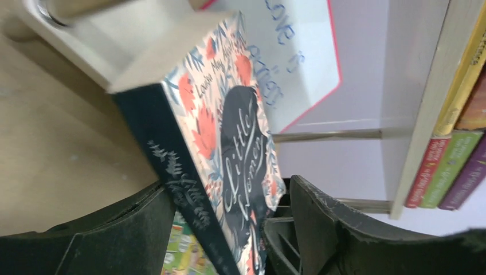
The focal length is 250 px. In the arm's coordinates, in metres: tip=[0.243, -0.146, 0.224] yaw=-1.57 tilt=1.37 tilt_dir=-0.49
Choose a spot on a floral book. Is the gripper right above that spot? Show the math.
Floral book: at (184, 91)
Where the gripper would land: (228, 181)
Error right in the picture ~ -0.055 m
Error up in the picture ~ 0.035 m
Picture right, in the arm's axes = (cos(yaw), sin(yaw)) = (cos(-1.57), sin(-1.57)) = (0.001, -1.000)
Picture up, in the arm's axes = (-sin(yaw), cos(yaw)) = (1.000, 0.001)
Move = error right * picture right + error up * picture up = -0.055 * (0.001, -1.000) + 0.035 * (1.000, 0.001) = (0.035, 0.055) m
New position = tip + move = (0.243, -0.146) + (0.035, 0.055) = (0.278, -0.091) m
Length of the move = sqrt(0.035**2 + 0.055**2) = 0.065 m
Lined up (within 0.02 m)? 0.065 >= 0.02, so no
